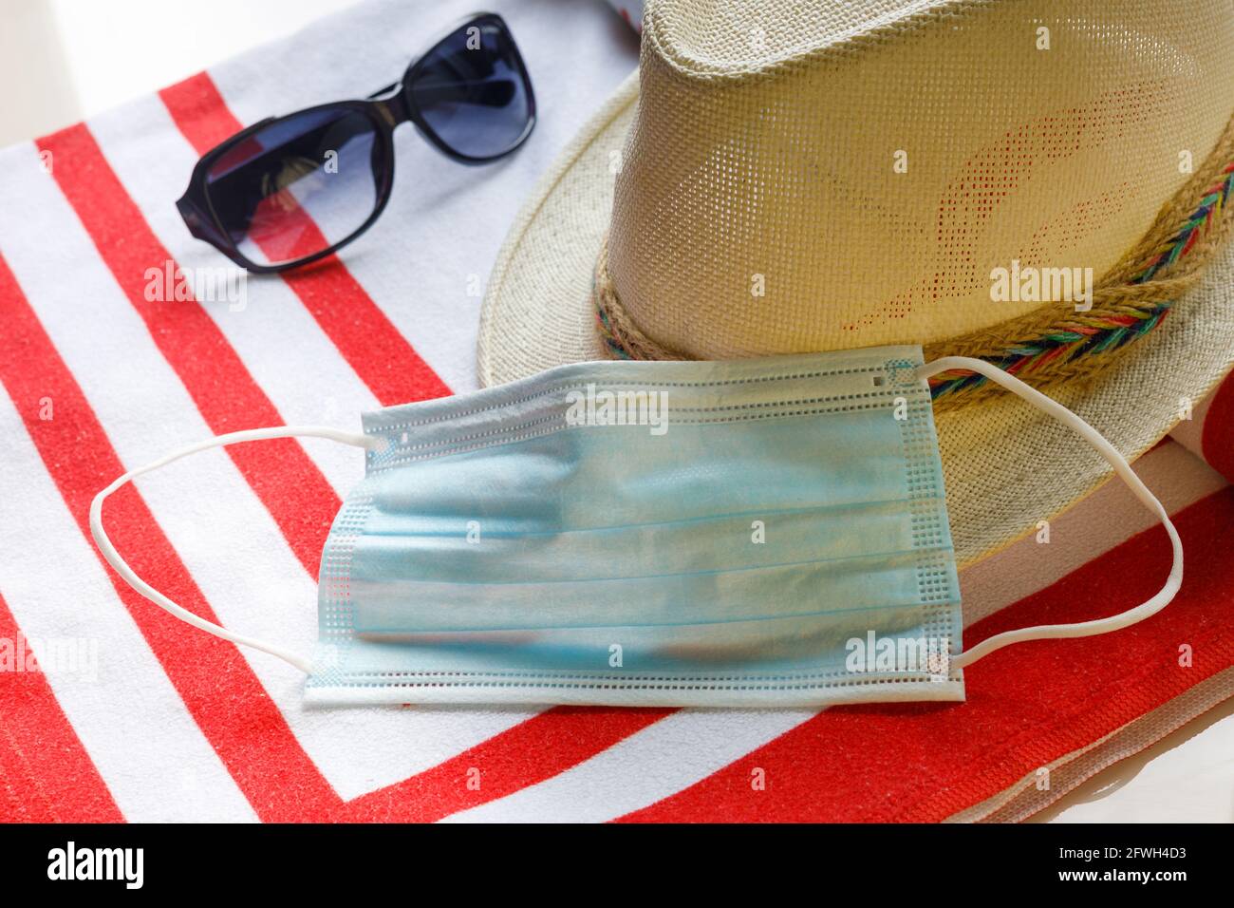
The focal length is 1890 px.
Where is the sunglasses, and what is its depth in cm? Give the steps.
Position in the image: (353, 151)
Edges: (193, 235), (526, 66)
Apparent span = √((526 - 193)² + (235 - 66)²) = 373 px
Physical span ≈ 13.3 cm
Depth = focal length × physical span / apparent span = 1890 × 13.3 / 373 = 67.4 cm
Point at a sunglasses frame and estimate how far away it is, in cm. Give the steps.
Position in the image: (383, 122)
Edges: (190, 233), (521, 60)
Apparent span = √((521 - 190)² + (233 - 60)²) = 373 px
Physical span ≈ 13.3 cm
Depth = focal length × physical span / apparent span = 1890 × 13.3 / 373 = 67.4 cm
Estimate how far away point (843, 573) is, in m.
0.54
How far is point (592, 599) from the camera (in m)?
0.54
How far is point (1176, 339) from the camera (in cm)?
55.4
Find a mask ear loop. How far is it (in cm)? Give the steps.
Position in the image: (1119, 469)
Edges: (991, 364), (1110, 630)
Apparent span = √((1110 - 991)² + (630 - 364)²) = 291 px
Physical span ≈ 8.0 cm
Depth = focal length × physical span / apparent span = 1890 × 8.0 / 291 = 52.0 cm
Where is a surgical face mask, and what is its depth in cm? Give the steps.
Position in the image: (653, 540)
Edges: (120, 570), (1164, 510)
Apparent span = √((1164 - 120)² + (570 - 510)²) = 1046 px
Physical span ≈ 29.7 cm
Depth = focal length × physical span / apparent span = 1890 × 29.7 / 1046 = 53.7 cm
